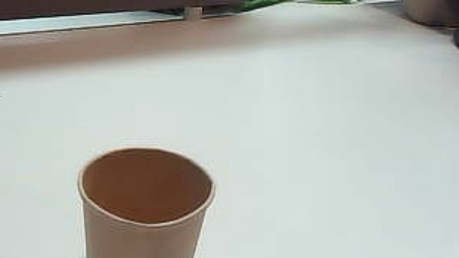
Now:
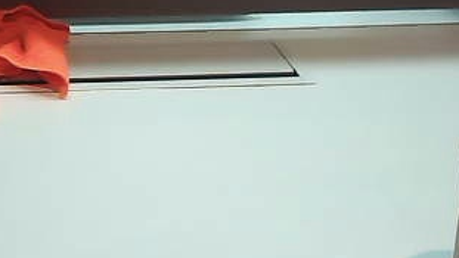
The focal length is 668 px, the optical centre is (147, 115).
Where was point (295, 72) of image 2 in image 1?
out of view
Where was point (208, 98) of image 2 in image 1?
out of view
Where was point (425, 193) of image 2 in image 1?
hidden
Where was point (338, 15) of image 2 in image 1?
[27, 20]
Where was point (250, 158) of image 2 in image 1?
out of view
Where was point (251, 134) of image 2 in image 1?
out of view
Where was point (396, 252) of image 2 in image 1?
out of view
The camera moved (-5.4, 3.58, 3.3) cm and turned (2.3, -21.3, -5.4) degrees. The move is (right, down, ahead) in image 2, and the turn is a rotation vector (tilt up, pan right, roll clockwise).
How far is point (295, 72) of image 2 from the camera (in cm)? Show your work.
Match in image 1: out of view, so can't triangulate
Estimated depth ≈ 64.2 cm
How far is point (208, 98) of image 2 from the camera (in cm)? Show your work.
Match in image 1: out of view, so can't triangulate
Estimated depth ≈ 58.8 cm
